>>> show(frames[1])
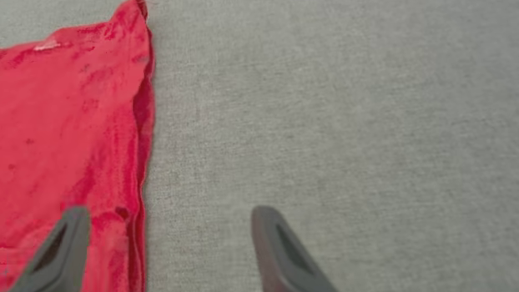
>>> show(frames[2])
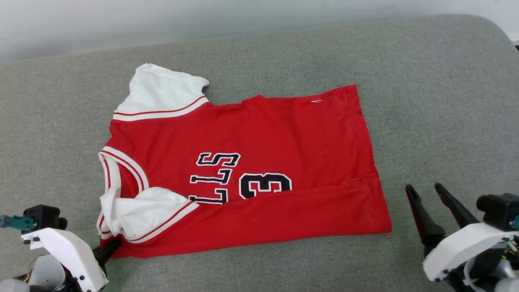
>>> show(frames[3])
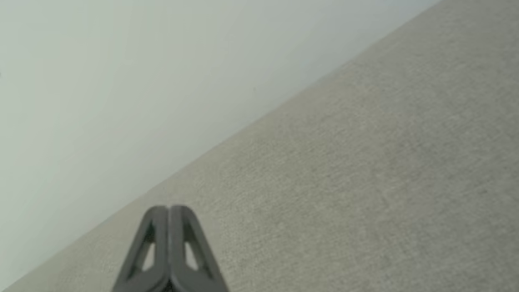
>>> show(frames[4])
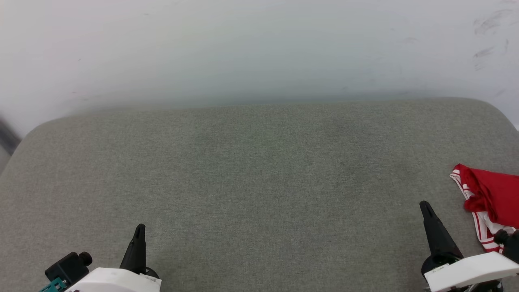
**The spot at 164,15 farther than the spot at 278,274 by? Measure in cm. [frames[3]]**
32.7 centimeters

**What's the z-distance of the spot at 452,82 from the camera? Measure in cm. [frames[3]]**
32.7 centimeters

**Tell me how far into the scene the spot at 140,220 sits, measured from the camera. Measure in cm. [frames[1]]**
18.2 centimeters

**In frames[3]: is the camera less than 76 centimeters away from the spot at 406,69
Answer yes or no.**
Yes

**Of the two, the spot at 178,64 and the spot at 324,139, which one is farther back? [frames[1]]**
The spot at 178,64

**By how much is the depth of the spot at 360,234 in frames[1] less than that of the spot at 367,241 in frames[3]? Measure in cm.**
7.3 centimeters

